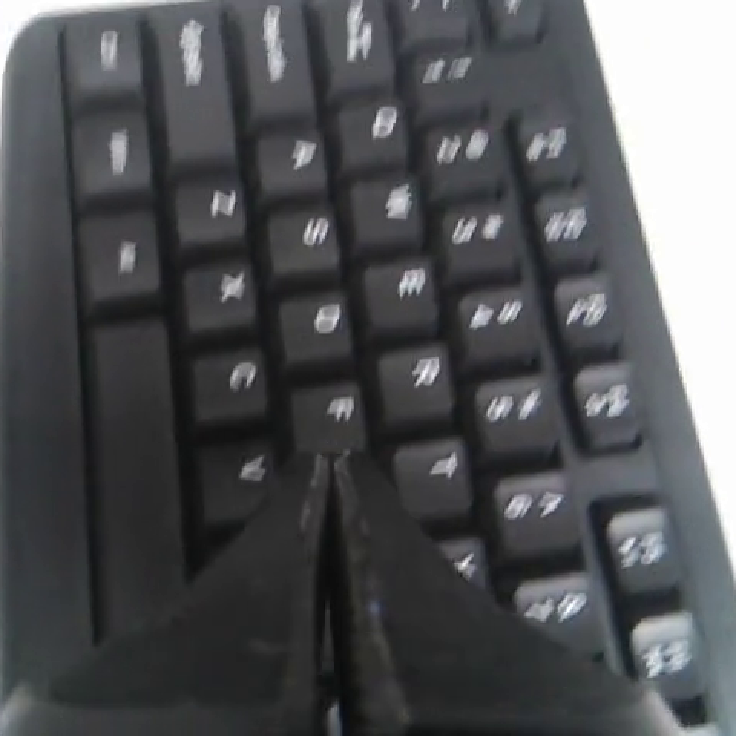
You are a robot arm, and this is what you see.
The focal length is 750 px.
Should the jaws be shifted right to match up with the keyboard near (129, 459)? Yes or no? No.
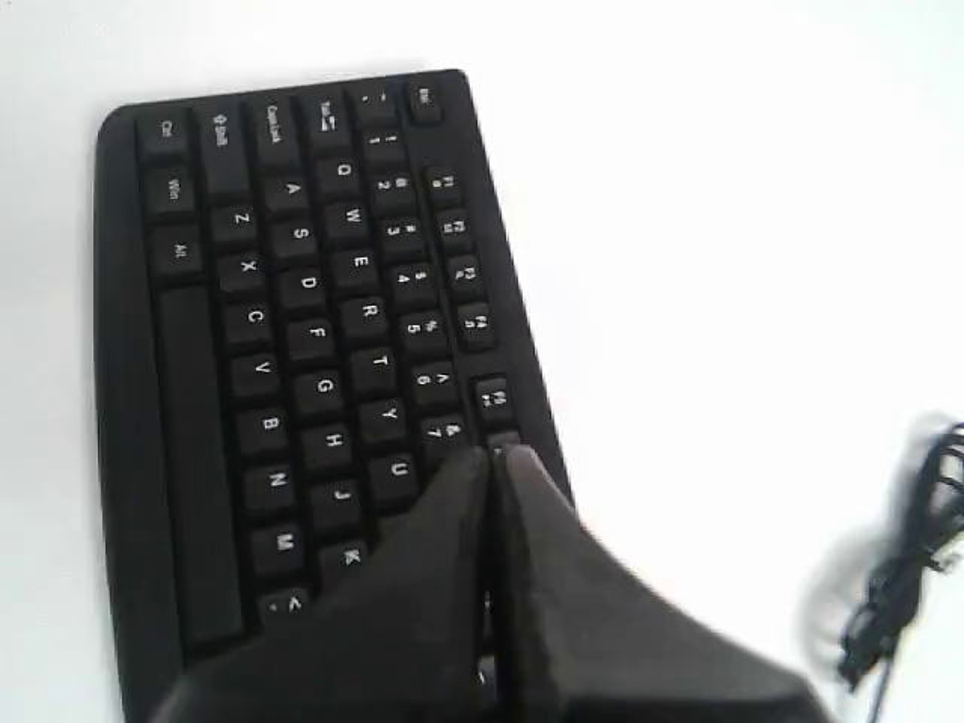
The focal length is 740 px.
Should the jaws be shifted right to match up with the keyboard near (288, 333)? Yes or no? No.
